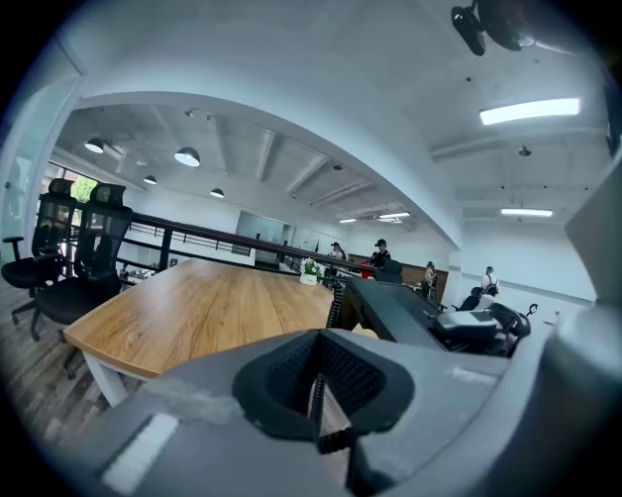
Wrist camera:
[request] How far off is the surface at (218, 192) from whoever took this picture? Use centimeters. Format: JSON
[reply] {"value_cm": 524.2}
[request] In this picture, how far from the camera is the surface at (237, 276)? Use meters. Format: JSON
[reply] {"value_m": 0.891}
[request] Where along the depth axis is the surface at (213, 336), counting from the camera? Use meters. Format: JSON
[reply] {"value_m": 0.322}
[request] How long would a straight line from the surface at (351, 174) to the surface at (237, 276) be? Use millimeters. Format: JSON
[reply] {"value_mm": 4436}
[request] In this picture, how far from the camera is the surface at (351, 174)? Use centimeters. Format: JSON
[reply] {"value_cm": 420.4}
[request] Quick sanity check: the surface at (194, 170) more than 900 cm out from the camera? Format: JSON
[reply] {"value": false}
